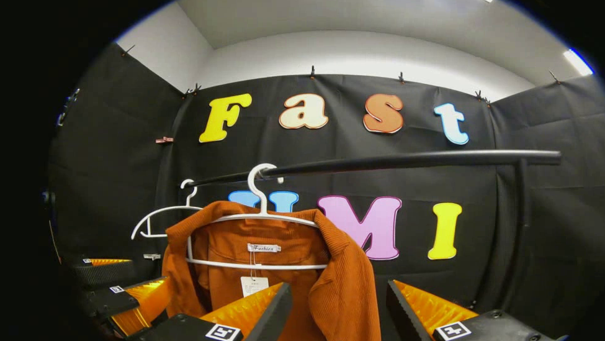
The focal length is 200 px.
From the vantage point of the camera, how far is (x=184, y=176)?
91.9 cm

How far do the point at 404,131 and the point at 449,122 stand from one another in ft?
0.996

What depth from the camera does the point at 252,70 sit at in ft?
4.024

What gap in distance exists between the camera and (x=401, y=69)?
1.066 meters

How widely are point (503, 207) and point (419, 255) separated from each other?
55.0 cm

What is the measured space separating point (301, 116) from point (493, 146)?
1.092 m

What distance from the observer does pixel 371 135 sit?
2.866 feet

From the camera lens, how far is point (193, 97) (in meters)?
1.062

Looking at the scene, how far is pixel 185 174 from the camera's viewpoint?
3.022ft

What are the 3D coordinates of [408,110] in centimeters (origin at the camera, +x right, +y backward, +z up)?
(53.0, -89.4, 37.4)

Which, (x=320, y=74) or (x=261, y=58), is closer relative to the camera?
(x=320, y=74)

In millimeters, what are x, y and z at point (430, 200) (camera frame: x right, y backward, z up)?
(542, -715, -135)

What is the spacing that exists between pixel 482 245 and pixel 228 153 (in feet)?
4.397

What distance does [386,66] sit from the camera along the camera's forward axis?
109.1 centimetres

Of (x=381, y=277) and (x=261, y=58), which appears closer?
(x=381, y=277)

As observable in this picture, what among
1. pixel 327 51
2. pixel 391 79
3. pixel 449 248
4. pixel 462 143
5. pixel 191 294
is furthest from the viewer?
pixel 327 51

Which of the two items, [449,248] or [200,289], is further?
[449,248]

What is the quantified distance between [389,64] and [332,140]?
0.835m

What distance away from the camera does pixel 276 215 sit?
1.090ft

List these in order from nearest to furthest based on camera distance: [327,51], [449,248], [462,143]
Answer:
[449,248]
[462,143]
[327,51]

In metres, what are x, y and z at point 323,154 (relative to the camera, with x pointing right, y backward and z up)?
(0.090, -0.865, 0.078)

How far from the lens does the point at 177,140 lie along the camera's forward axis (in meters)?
0.983

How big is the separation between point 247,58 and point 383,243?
64.24 inches
